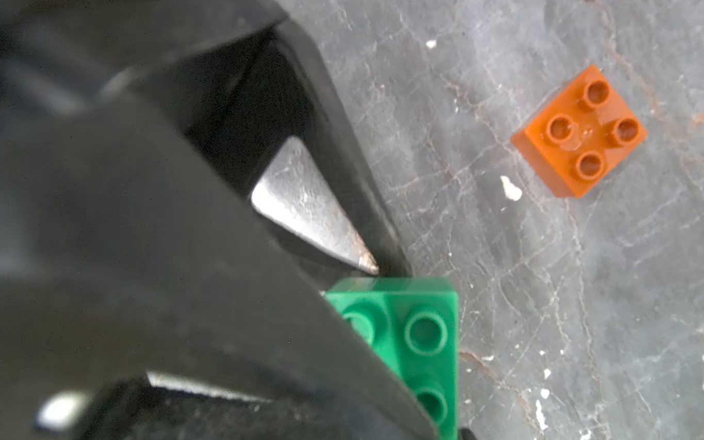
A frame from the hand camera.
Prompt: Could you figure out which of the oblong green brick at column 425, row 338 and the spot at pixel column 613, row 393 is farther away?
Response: spot at pixel column 613, row 393

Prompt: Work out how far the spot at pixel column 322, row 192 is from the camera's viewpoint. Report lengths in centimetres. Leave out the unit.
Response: 16

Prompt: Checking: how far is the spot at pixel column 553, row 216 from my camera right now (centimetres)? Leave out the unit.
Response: 14

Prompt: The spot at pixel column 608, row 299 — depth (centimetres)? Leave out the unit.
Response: 14

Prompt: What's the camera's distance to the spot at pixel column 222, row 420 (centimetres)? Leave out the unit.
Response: 7

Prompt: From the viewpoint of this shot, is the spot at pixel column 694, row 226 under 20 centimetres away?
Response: yes

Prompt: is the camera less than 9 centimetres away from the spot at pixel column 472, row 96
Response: no

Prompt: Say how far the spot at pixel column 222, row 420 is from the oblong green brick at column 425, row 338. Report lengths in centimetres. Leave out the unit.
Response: 4

